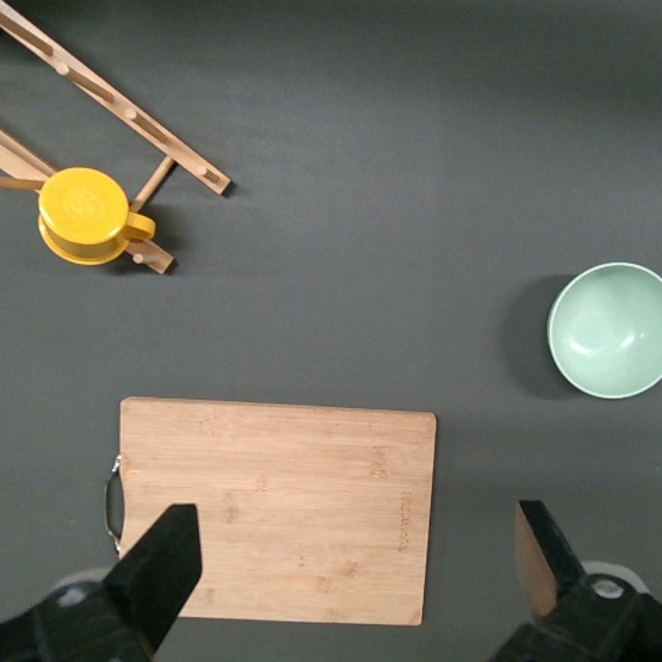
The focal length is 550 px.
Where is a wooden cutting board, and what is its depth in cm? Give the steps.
Location: (310, 497)
Opposite edges: (126, 505), (428, 520)
Apparent size = sqrt((428 - 126)^2 + (520 - 505)^2) = 302 px
Actual size ≈ 32.5 cm
Distance = focal length * actual size / apparent size = 550 * 32.5 / 302 = 59.2 cm
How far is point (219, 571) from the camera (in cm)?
58.9
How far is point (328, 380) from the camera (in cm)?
58.5
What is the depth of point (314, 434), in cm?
57.6
